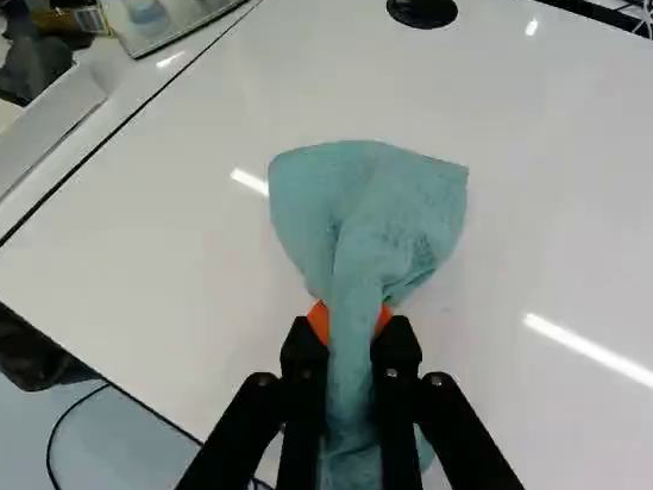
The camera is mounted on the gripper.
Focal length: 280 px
Query: depth of the glossy tabletop at (182, 272)
Roughly is fine. Answer in a sentence.
Result: In this image, the depth of the glossy tabletop at (182, 272) is roughly 228mm.
Query: Give me the range from the camera to the spot at pixel (111, 170). Roughly is fine. Answer in a sentence.
Result: The spot at pixel (111, 170) appears at a camera distance of 278mm.
Query: How much distance lies between the spot at pixel (56, 463) and the glossy tabletop at (182, 272), point to point? Roughly is fine. Answer in a sentence.
Result: Between the spot at pixel (56, 463) and the glossy tabletop at (182, 272), the distance is 1100mm.
Query: Figure out the depth difference between the spot at pixel (36, 396) and the closer spot at pixel (230, 284)
Roughly is fine. Answer in a sentence.
Result: How much farther the spot at pixel (36, 396) is than the spot at pixel (230, 284) from the camera: 687mm.
Query: distance from camera to the spot at pixel (56, 463)? Roughly is fine. Answer in a sentence.
Result: The estimated depth of the spot at pixel (56, 463) from the camera is 825mm.
Query: In three-dimensional space, how far apart are the spot at pixel (230, 284) and the spot at pixel (394, 349)? Roughly is fine. Answer in a sentence.
Result: The actual distance between the spot at pixel (230, 284) and the spot at pixel (394, 349) is close to 142mm.
Query: distance between the spot at pixel (36, 396) and the spot at pixel (94, 236)? Roughly is fine. Answer in a sentence.
Result: The straight-line distance between the spot at pixel (36, 396) and the spot at pixel (94, 236) is 1095mm.
Query: What's the z-distance of the spot at pixel (316, 374) from the camera? Roughly is fine. Tell me briefly.
Result: The depth at the spot at pixel (316, 374) is 121mm.
